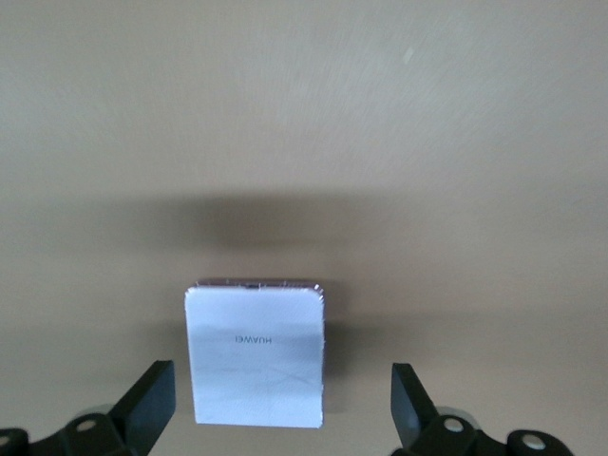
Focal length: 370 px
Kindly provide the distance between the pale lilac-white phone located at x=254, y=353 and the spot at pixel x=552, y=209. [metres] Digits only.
0.175
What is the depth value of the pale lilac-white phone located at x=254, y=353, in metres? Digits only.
0.192
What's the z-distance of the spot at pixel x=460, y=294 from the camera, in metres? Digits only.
0.205
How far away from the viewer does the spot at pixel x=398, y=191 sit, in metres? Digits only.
0.193
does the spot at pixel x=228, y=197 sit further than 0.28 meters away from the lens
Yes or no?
No
